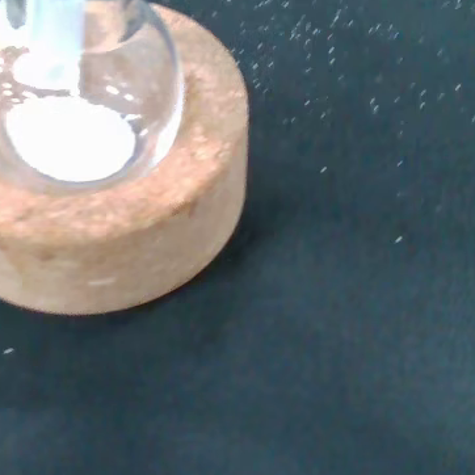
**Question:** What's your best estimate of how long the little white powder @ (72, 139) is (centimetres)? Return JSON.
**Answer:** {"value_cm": 2.6}

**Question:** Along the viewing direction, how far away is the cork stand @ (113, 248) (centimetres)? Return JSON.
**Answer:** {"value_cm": 16.6}

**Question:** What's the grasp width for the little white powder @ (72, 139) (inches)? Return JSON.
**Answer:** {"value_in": 0.7}

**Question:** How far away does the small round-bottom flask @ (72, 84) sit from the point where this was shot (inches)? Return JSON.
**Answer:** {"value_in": 6.5}

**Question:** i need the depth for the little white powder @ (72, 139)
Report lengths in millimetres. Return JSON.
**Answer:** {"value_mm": 169}

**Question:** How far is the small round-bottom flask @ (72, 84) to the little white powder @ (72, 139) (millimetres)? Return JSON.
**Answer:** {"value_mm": 11}

